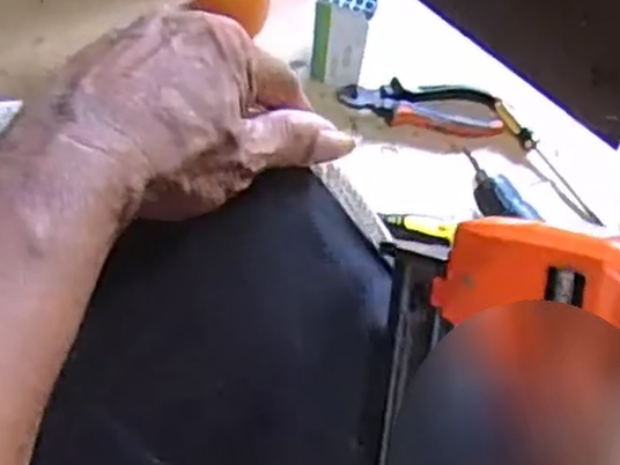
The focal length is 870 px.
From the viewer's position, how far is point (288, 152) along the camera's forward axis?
0.389 meters

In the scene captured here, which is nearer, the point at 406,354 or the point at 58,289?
the point at 58,289

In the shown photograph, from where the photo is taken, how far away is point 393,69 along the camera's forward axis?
88.2 cm

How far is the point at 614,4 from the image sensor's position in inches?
62.06

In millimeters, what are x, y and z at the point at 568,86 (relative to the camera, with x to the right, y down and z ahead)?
(460, -261, 1519)

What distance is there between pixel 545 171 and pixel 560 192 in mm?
26

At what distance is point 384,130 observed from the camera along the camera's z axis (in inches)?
34.47

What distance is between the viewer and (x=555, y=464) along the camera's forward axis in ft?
1.054

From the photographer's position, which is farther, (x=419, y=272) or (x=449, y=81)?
(x=449, y=81)

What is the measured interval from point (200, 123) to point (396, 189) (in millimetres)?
517

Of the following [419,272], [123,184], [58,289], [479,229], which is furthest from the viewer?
[419,272]

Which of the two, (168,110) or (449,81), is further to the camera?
(449,81)

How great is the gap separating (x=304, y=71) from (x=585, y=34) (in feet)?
2.786

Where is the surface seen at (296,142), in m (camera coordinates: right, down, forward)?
(-0.005, -0.039, 0.392)

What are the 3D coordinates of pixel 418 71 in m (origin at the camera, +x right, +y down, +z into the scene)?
(0.111, -0.164, 0.887)

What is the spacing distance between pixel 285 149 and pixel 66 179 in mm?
112

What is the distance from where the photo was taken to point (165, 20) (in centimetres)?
36.1

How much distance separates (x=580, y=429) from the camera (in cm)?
31.5

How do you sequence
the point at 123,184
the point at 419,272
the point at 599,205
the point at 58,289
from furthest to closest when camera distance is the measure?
the point at 599,205
the point at 419,272
the point at 123,184
the point at 58,289

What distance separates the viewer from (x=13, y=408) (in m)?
0.260

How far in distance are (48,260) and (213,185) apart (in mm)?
90

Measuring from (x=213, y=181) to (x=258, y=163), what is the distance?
0.098 feet

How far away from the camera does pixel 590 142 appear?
2.920 feet
